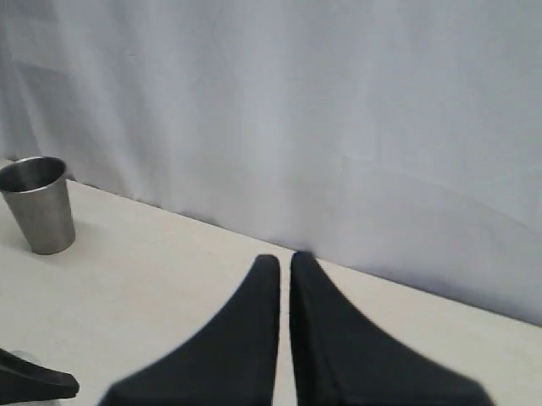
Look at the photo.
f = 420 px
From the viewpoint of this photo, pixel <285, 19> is 466 mm away.
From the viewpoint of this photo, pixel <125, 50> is 572 mm away.
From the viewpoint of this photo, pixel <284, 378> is 477 mm away.
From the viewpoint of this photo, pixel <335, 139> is 524 mm away.
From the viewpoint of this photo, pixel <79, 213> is 691 mm away.
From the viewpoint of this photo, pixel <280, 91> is 519 mm away.
